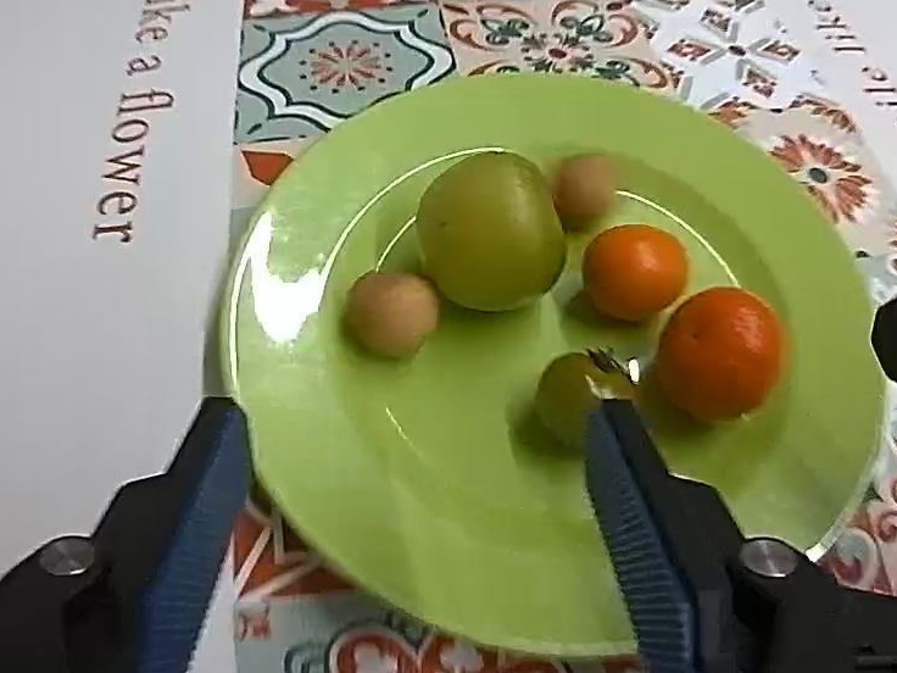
[request] If this photo were flipped upside down, would the green apple appear below the small green fruit at 567,396?
[reply] yes
[request] Would lifting the green plate at 792,201 straight up in the picture leave it on the left side of the image?
[reply] no
